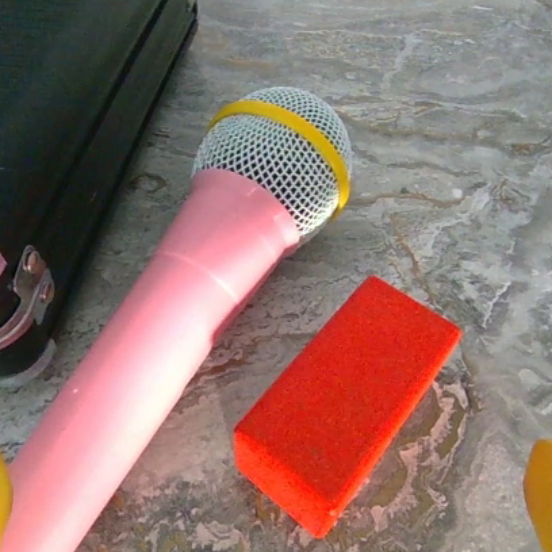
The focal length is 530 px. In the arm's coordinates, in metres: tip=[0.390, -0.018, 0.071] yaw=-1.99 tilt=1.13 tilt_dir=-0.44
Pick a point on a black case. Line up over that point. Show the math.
Black case: pixel (0, 72)
Where the gripper would land: (264, 540)
Offset right in the picture ≈ -0.072 m
Offset up in the picture ≈ 0.103 m
Picture right, in the arm's axes = (cos(yaw), sin(yaw)) = (cos(-1.99), sin(-1.99)) = (-0.407, -0.913)
Picture up, in the arm's axes = (-sin(yaw), cos(yaw)) = (0.913, -0.407)
Move = offset right · picture right + offset up · picture up = -0.072 · (-0.407, -0.913) + 0.103 · (0.913, -0.407) = (0.123, 0.024) m
New position = tip + move = (0.390, -0.018) + (0.123, 0.024) = (0.513, 0.006) m
Distance to move = √(0.123² + 0.024²) = 0.125 m
Already lined up (within 0.02 m)? 0.125 ≥ 0.02, so no
